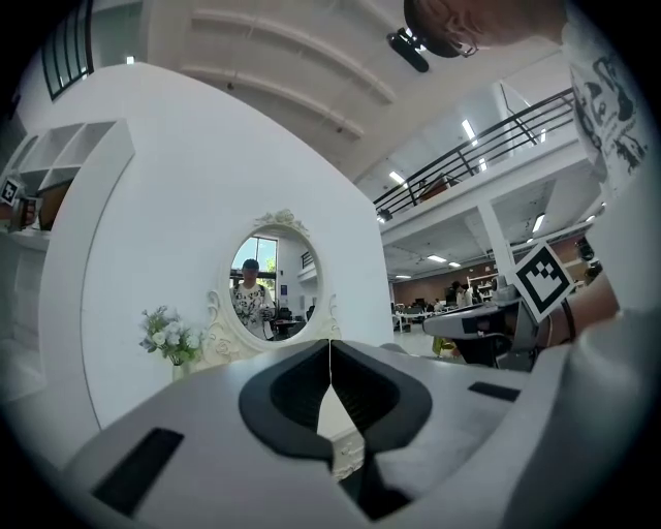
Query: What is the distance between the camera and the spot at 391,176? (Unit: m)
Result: Around 4.508 m
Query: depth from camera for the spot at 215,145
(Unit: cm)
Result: Around 64.1 cm
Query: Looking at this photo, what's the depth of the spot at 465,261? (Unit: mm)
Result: Around 5798 mm
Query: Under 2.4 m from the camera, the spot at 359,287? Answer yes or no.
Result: Yes
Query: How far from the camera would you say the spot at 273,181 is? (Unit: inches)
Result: Around 32.1 in
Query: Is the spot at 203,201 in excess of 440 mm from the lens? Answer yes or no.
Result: Yes
